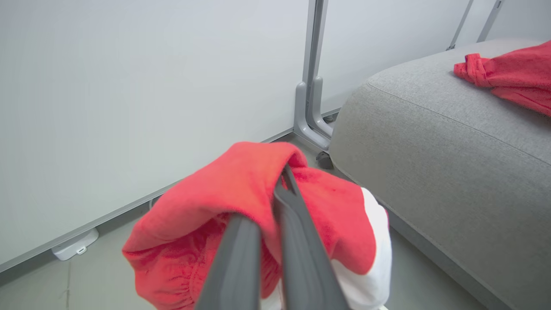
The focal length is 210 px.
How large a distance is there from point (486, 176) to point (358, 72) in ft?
2.07

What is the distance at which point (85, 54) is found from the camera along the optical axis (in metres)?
0.32

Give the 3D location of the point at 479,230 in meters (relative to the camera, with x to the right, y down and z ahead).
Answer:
(0.313, 0.127, 0.307)

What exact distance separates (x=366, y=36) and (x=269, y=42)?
16.24 inches

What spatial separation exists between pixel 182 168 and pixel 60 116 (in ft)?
0.88

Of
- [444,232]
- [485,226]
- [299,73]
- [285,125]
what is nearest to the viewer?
[485,226]

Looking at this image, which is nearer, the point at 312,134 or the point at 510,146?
the point at 510,146

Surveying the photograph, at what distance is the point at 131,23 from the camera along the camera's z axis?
0.34 metres

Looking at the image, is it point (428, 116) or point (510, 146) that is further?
point (428, 116)

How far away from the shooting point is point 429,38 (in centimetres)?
99.6

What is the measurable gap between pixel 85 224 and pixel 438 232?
737mm

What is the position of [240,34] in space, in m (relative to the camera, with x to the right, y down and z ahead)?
(-0.079, -0.257, 0.467)

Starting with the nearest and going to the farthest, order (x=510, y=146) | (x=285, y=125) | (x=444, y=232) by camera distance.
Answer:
(x=510, y=146) < (x=444, y=232) < (x=285, y=125)

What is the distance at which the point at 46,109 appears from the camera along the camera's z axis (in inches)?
12.85

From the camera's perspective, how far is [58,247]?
461 millimetres

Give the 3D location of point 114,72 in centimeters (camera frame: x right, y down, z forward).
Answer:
(-28.6, -13.5, 36.2)

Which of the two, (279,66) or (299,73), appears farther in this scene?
(299,73)

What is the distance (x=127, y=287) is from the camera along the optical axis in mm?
437

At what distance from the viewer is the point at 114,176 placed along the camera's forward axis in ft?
1.49

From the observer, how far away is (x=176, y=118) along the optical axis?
47.6 cm

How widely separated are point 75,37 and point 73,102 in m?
0.11

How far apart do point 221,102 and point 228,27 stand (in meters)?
0.17

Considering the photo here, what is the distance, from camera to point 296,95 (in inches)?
26.84
